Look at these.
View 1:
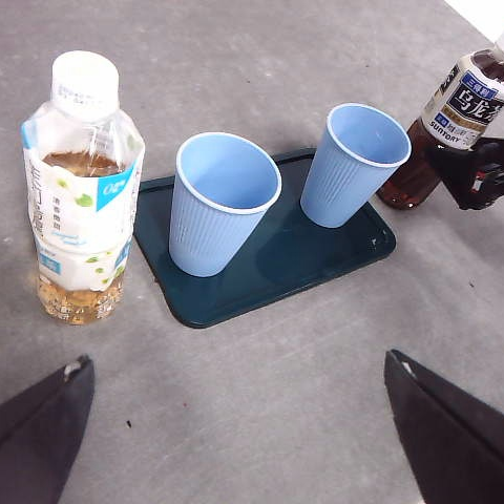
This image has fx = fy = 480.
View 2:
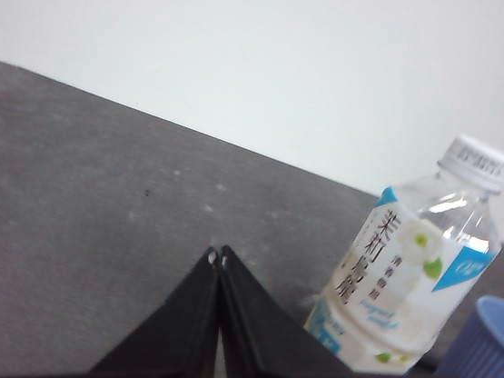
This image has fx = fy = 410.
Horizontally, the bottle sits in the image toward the right.
